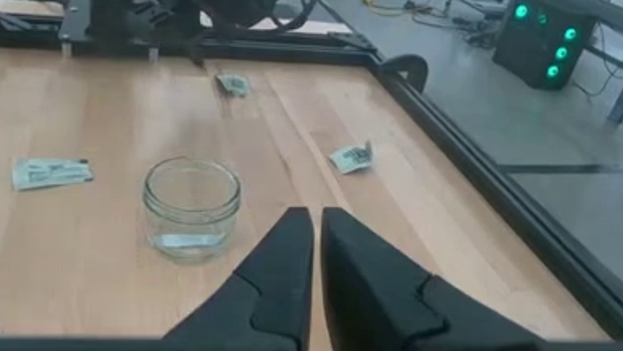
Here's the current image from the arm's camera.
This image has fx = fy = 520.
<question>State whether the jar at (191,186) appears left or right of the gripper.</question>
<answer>left</answer>
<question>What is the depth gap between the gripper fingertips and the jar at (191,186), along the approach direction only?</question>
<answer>roughly 11 inches</answer>
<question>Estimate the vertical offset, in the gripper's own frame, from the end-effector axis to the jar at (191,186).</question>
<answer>4 inches down</answer>
